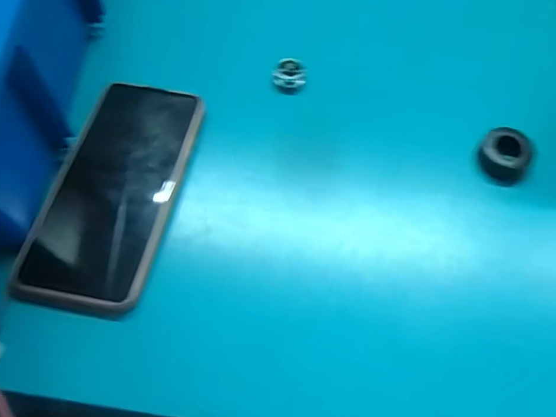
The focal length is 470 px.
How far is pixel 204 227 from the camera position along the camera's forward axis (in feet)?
1.05

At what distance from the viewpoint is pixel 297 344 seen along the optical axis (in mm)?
306

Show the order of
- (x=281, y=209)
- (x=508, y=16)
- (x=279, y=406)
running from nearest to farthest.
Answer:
(x=279, y=406) → (x=281, y=209) → (x=508, y=16)

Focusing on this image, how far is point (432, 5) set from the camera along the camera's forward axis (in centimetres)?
47.2

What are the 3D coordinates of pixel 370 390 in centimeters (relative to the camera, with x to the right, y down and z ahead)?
(6.0, 11.8, 30.4)

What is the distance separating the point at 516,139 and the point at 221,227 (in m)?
0.22

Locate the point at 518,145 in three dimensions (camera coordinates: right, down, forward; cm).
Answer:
(17.4, -4.6, 33.6)

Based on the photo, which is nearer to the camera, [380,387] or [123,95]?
[380,387]

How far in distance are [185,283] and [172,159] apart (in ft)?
0.30

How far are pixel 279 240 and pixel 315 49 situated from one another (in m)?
0.22

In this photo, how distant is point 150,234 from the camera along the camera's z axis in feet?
1.02

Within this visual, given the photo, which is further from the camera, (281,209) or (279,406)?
(281,209)

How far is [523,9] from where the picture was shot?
43.7 cm

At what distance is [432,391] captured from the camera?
303 millimetres

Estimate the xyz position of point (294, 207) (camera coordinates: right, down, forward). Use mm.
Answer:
(12, -1, 332)

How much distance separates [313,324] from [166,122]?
0.593ft

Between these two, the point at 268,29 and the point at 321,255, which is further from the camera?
the point at 268,29

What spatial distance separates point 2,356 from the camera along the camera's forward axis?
0.944ft

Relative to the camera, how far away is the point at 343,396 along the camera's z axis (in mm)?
303

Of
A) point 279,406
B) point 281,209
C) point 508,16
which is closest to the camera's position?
point 279,406

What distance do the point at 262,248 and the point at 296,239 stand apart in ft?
0.08

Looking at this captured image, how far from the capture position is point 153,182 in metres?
0.33

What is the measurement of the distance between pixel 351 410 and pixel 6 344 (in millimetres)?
216
